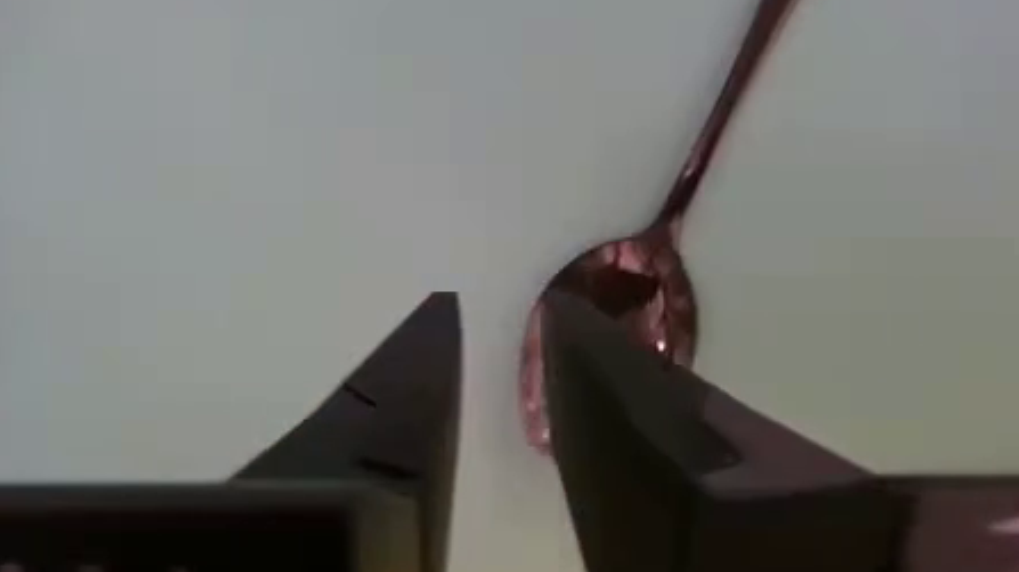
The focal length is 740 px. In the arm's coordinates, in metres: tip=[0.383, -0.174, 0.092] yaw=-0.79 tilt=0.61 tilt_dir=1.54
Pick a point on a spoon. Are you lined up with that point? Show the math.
Spoon: at (628, 274)
Spot straight below the gripper: (630, 303)
Offset right in the picture: about -0.001 m
Offset up in the picture: about 0.008 m
Picture right, in the arm's axes = (cos(yaw), sin(yaw)) = (cos(-0.79), sin(-0.79)) = (0.704, -0.710)
Picture up, in the arm's axes = (-sin(yaw), cos(yaw)) = (0.710, 0.704)
Move = offset right * picture right + offset up * picture up = -0.001 * (0.704, -0.710) + 0.008 * (0.710, 0.704) = (0.005, 0.006) m
Goal = tip + move = (0.383, -0.174) + (0.005, 0.006) = (0.388, -0.168) m
Length of the move = sqrt(0.005^2 + 0.006^2) = 0.008 m
Lined up (within 0.02 m)? 0.008 < 0.02, so yes
